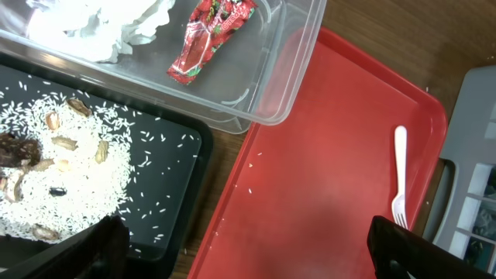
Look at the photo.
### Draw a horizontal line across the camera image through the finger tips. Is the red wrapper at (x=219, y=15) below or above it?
above

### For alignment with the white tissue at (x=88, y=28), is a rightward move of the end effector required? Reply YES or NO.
NO

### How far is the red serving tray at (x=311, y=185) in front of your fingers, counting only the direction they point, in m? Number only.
0.213

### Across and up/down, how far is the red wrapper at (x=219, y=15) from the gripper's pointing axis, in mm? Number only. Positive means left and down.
(+33, -74)

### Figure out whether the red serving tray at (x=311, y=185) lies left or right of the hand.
right

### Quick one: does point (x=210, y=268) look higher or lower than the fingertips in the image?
lower

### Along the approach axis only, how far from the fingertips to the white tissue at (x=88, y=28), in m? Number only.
0.204

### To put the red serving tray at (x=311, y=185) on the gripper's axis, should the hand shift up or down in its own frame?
down

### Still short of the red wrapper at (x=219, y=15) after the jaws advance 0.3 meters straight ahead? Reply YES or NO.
NO

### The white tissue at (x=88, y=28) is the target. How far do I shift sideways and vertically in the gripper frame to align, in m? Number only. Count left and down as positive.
(+0.161, -0.063)

